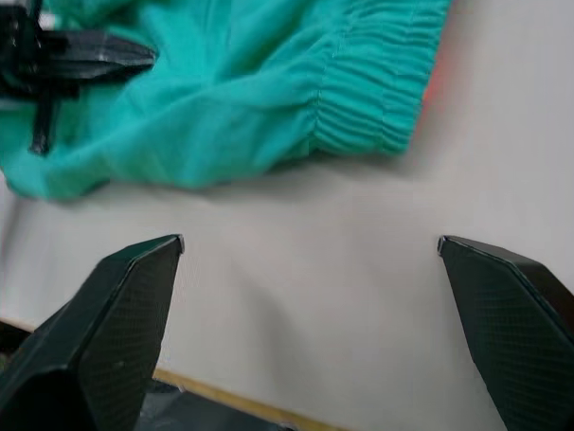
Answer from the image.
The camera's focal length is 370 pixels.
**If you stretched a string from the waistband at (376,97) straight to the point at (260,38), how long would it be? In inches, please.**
2.2 inches

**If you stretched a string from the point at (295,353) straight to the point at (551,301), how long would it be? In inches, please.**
3.3 inches

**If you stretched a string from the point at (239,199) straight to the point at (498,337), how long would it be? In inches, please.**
4.1 inches

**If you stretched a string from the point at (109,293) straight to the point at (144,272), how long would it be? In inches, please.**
0.5 inches

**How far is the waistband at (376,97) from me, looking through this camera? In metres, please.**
0.102 metres

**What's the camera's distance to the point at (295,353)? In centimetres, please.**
12.8 centimetres

